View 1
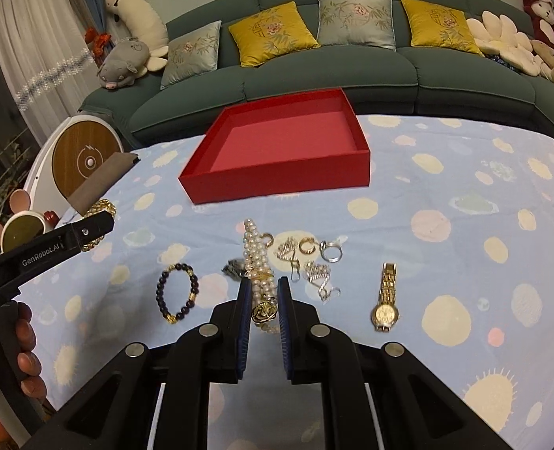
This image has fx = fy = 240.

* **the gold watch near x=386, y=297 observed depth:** 18 centimeters
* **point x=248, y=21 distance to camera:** 99 centimeters
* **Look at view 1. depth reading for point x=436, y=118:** 35 centimeters
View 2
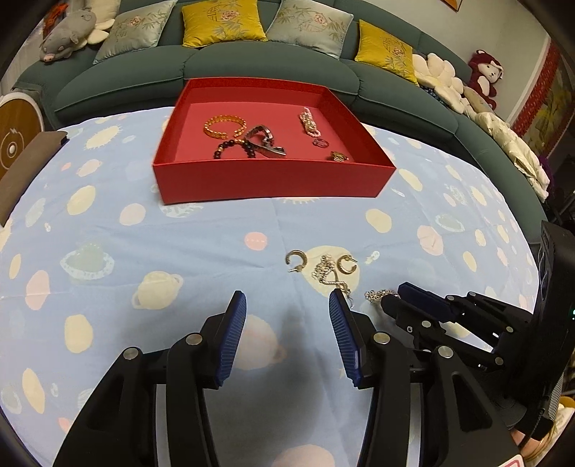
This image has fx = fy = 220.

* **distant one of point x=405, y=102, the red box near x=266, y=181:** point x=405, y=102
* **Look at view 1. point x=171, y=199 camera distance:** 36 centimeters
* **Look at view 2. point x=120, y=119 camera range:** 26 centimeters
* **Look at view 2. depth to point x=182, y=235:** 18 centimeters
